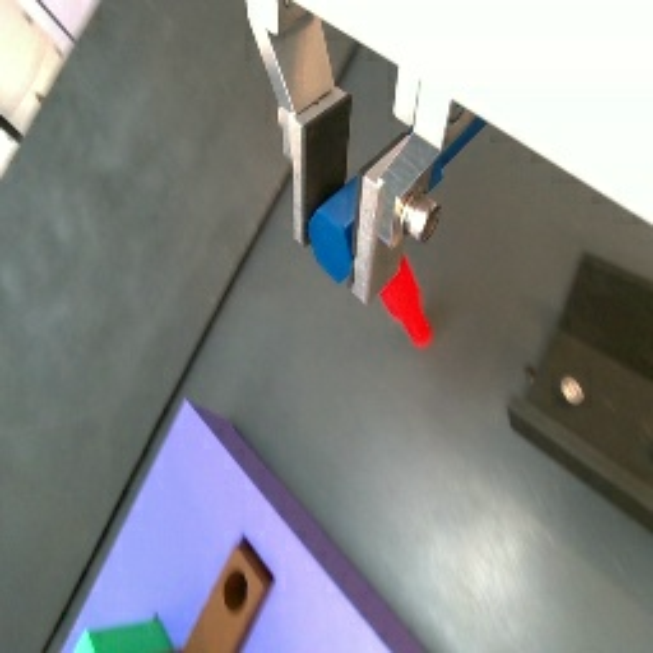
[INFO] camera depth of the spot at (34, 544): 37.8 centimetres
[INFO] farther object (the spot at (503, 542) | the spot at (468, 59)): the spot at (503, 542)
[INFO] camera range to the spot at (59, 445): 37.7 centimetres
